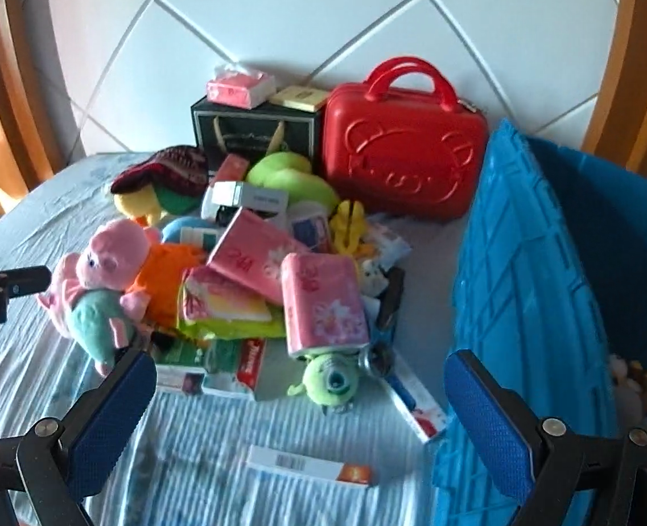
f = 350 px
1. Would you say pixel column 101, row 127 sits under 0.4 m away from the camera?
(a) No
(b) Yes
(a) No
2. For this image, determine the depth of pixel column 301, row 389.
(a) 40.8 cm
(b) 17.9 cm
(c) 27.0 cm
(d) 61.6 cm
(a) 40.8 cm
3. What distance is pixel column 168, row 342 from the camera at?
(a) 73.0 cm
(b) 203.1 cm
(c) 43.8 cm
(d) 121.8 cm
(c) 43.8 cm
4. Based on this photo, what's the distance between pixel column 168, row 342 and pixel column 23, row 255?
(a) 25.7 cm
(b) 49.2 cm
(b) 49.2 cm
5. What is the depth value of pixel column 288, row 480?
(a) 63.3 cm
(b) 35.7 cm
(b) 35.7 cm
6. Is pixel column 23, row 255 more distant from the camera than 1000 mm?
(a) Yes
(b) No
(b) No
